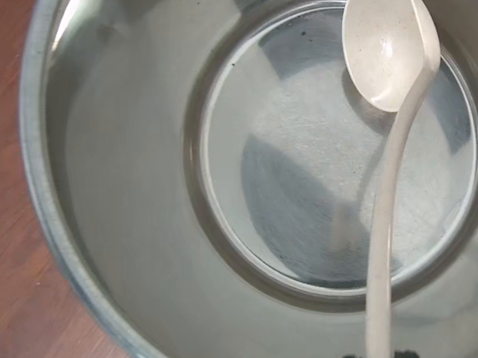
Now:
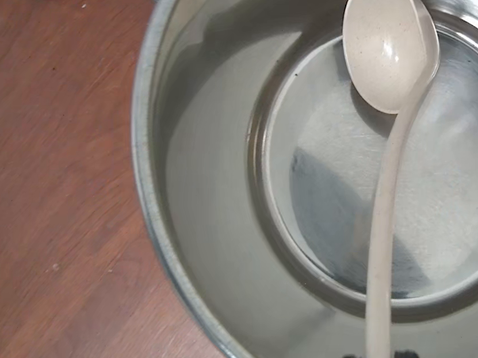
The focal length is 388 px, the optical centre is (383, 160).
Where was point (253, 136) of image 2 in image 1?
[188, 129]
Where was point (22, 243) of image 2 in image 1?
out of view
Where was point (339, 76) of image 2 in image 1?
[274, 64]
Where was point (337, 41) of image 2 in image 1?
[274, 28]
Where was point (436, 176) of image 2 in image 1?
[383, 161]
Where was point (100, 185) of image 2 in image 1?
[22, 193]
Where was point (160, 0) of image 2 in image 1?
out of view
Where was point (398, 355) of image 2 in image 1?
on the gripper
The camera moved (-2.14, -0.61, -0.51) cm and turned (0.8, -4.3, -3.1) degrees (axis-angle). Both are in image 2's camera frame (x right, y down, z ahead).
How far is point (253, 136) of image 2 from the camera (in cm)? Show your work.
Same point in image 1: (188, 129)
Lens distortion: small
Without the rotation = (188, 129) rotated by (-0.8, 4.3, 3.1) degrees = (225, 126)
Shift in x = 225 − 253 = -28 px
Pixels from centre = 225 − 383 = -158 px
Depth = (focal length × move right − pixels from centre × move ahead) ÷ shift = (388 × (-2.14) − (-158) × (-0.51)) ÷ (-28) = (-830.32 − 80.58) ÷ (-28) = -910.9 ÷ (-28) = 32.5 cm
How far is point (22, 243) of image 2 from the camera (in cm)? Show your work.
Same point in image 1: out of view, so can't triangulate
Estimated depth ≈ 32.5 cm
